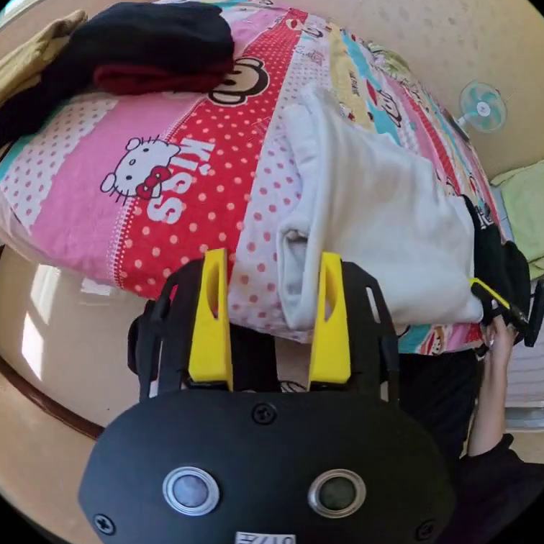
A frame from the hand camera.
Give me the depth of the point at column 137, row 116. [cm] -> Around 19.2 centimetres.
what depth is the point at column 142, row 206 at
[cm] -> Its depth is about 17.6 centimetres.
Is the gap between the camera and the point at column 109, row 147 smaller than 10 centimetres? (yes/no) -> no
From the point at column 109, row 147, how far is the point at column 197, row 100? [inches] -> Straight line: 6.3 inches.
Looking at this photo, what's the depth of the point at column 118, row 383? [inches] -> It's 26.5 inches away.
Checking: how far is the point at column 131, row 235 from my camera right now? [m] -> Looks like 0.173 metres.
